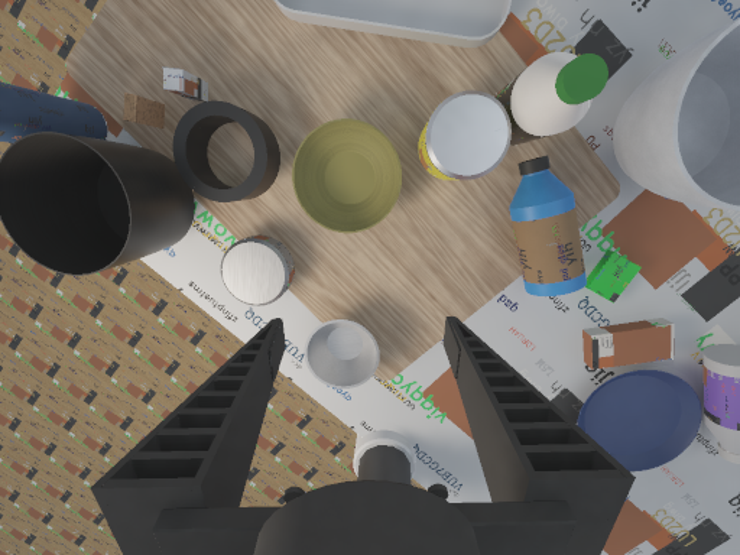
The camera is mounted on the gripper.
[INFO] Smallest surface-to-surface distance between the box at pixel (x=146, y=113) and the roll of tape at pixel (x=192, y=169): 4.1 centimeters
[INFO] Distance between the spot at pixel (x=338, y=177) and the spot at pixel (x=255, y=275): 15.5 centimeters
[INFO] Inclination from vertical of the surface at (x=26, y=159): 1°
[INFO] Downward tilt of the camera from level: 75°
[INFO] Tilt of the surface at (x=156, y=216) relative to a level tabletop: 89°
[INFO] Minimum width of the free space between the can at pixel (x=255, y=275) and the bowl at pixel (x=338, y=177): 5.7 centimeters
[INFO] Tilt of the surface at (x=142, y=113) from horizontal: 88°
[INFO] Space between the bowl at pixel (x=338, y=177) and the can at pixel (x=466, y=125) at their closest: 2.4 centimeters
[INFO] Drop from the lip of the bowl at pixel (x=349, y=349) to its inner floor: 3.3 centimeters
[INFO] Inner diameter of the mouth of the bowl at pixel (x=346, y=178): 11.8 centimeters
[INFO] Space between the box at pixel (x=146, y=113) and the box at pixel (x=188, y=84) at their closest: 3.2 centimeters
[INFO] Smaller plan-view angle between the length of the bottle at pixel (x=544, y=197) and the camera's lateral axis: 74°
